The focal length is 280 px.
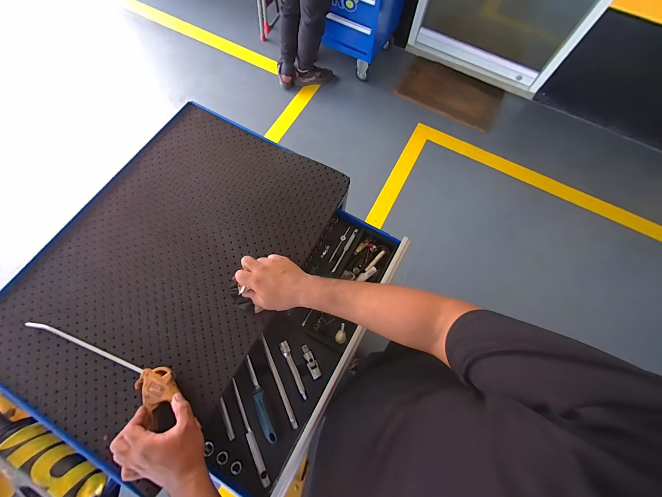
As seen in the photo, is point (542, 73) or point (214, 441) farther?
point (542, 73)

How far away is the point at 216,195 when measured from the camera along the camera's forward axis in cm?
62.2

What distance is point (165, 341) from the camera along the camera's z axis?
0.522m

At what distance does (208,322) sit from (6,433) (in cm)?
38.8

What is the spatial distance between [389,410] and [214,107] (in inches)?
87.27

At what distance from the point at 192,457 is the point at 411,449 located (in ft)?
1.144

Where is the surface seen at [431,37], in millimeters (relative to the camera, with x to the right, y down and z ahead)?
(756, -1583, 2099)

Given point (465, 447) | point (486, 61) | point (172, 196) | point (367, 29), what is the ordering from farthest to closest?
point (486, 61), point (367, 29), point (172, 196), point (465, 447)

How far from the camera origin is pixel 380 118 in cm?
201.2

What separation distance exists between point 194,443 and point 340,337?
319mm

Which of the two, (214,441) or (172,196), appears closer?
(214,441)

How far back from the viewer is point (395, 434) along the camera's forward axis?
0.293m

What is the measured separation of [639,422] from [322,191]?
54.1 centimetres

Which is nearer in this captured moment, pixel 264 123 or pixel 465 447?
pixel 465 447

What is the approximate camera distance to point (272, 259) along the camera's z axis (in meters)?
0.525

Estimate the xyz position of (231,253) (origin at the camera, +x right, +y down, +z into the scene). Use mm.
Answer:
(-207, 10, 582)

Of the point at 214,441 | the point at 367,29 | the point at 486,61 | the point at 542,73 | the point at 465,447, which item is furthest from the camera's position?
the point at 486,61

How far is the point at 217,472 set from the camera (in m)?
0.515

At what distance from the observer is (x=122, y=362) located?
50.5 centimetres

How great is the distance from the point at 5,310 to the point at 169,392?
1.177ft

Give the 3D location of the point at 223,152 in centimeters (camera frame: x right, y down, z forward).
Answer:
(-25.3, -22.6, 66.1)

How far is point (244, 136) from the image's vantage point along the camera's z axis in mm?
687

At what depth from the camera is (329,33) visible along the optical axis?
1865 mm
